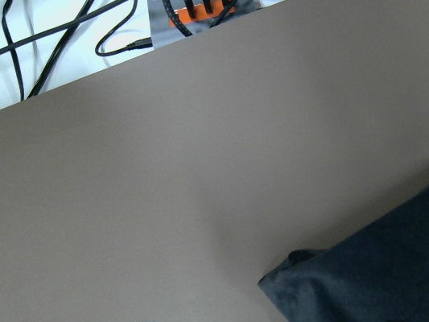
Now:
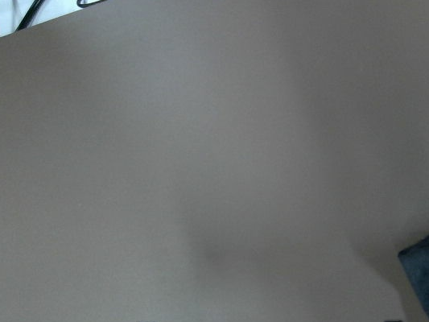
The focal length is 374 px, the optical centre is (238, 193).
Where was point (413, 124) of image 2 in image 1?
[426, 175]
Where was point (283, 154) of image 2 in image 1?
[301, 208]
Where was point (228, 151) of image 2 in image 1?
[247, 207]
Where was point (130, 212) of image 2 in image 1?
[157, 269]
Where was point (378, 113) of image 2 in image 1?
[392, 166]
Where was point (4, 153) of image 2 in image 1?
[35, 212]
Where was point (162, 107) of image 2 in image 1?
[182, 164]
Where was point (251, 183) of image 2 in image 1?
[271, 238]
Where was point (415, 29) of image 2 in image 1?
[426, 79]
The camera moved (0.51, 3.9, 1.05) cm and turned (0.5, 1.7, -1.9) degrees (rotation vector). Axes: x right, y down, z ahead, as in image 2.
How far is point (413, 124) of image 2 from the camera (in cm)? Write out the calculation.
Same point in image 1: (426, 175)
Lens distortion: small
Corrected for the turn = (426, 175) rotated by (-0.5, -1.7, 1.9) degrees = (413, 184)
Disparity in y = 184 - 124 = 60 px
Pixels from centre = 184 - 193 = -9 px
Depth = (focal length * move down - pixels from centre * move ahead) / disparity = (374 * 3.9 - (-9) * 1.05) / 60 = (1458.6 - (-9.45)) / 60 = 1468.05 / 60 = 24.5 cm
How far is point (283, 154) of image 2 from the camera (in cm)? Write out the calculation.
Same point in image 1: (301, 208)
Lens distortion: small
Corrected for the turn = (301, 208) rotated by (-0.5, -1.7, 1.9) degrees = (289, 213)
Disparity in y = 213 - 154 = 59 px
Pixels from centre = 213 - 193 = 20 px
Depth = (focal length * move down - pixels from centre * move ahead) / disparity = (374 * 3.9 - 20 * 1.05) / 59 = (1458.6 - 21) / 59 = 1437.6 / 59 = 24.4 cm
